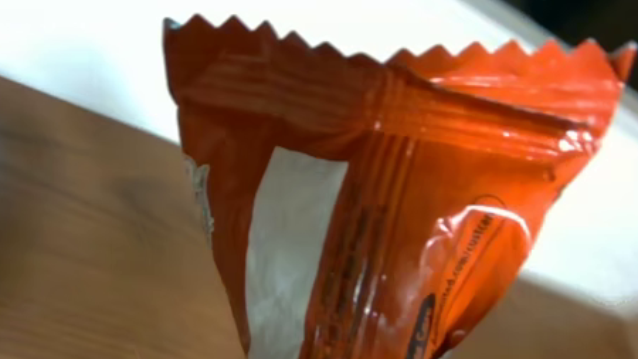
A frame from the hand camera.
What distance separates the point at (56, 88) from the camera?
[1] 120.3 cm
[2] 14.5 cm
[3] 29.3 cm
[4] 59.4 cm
[4]
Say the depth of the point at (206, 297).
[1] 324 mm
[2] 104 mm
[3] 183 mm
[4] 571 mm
[4]
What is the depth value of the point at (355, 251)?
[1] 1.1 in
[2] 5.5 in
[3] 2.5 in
[3]
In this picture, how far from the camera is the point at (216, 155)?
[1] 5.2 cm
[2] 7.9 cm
[2]
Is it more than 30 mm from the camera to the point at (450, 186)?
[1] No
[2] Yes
[2]
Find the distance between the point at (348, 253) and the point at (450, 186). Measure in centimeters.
1.8 cm
